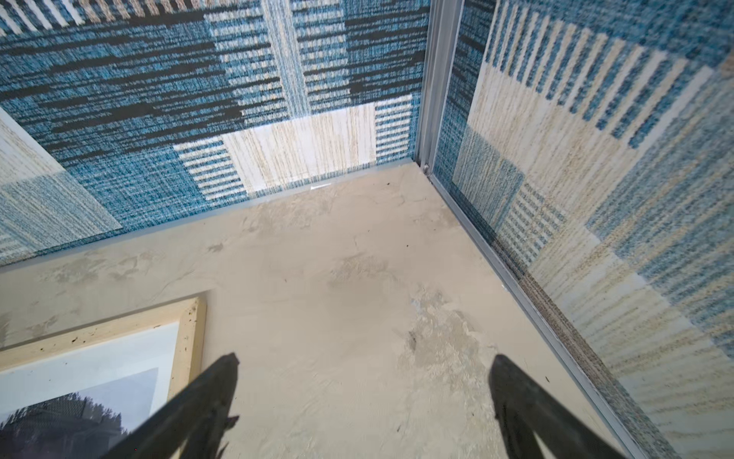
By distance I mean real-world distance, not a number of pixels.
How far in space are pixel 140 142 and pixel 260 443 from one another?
402mm

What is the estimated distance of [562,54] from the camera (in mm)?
247

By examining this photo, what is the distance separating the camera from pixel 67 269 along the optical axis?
387mm

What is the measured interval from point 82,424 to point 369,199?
426 millimetres

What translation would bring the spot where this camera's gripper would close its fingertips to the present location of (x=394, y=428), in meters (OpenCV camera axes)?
(0.032, 0.135, 0.159)

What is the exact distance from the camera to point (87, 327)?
32.9 cm

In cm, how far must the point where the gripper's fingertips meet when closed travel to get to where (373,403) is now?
21.1

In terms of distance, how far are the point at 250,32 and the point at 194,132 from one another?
0.158m

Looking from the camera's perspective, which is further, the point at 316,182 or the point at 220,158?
the point at 316,182

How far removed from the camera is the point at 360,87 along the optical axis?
1.379 feet

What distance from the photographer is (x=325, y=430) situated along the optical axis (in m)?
0.255

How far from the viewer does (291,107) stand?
408mm

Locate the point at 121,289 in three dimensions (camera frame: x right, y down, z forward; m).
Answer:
(-0.340, 0.083, 0.363)

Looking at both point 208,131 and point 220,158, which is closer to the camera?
point 208,131

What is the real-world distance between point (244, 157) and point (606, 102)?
1.525 feet

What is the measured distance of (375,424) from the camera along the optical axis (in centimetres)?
25.6

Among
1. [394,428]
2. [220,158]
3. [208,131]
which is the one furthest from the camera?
[220,158]

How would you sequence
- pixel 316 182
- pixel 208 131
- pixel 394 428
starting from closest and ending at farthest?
pixel 394 428
pixel 208 131
pixel 316 182

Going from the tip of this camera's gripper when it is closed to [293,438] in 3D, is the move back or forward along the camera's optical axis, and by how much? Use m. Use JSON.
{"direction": "forward", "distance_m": 0.157}

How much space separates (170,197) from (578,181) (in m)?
0.578

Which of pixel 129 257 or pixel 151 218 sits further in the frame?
pixel 151 218

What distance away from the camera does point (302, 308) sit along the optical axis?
0.333 meters

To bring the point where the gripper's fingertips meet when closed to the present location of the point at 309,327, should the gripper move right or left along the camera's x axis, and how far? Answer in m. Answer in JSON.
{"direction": "left", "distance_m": 0.065}

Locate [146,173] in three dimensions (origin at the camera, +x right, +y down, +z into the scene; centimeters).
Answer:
(-33.8, -7.8, 40.3)

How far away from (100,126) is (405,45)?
442 mm

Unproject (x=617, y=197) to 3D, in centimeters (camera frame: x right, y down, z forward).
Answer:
(23.3, -2.5, 23.6)

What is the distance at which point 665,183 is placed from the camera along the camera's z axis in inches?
7.93
